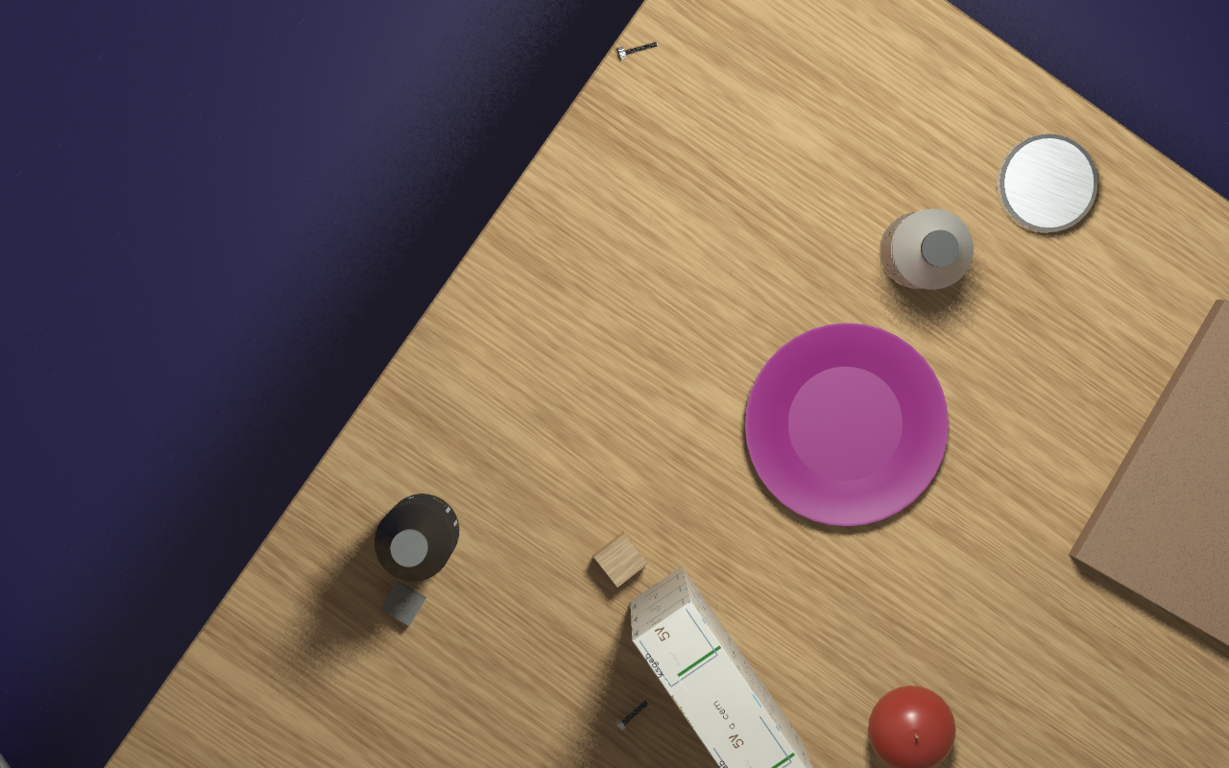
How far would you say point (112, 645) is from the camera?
3447mm

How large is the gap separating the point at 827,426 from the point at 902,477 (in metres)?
0.079

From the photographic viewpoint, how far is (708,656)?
246.0cm

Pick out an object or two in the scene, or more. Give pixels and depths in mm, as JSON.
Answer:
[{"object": "cube", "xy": [620, 559], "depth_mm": 2731}, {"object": "can", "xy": [1047, 183], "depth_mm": 2719}]

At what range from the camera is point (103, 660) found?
3.448 metres

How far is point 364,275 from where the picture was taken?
3434 mm

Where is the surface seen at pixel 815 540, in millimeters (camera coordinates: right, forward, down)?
(176, 2764, 137)

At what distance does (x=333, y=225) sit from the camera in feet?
11.260

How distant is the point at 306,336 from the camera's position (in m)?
3.436

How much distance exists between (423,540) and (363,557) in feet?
0.654

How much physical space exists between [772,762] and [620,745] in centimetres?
33.0

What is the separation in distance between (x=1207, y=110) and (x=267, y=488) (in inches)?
43.44

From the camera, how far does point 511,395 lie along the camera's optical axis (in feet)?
9.055

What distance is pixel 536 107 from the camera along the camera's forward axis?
3.428 meters

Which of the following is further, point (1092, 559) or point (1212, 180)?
point (1212, 180)

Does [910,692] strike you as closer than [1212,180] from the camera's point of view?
Yes

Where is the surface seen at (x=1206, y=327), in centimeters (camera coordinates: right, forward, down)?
(51.2, 272.8, -4.9)
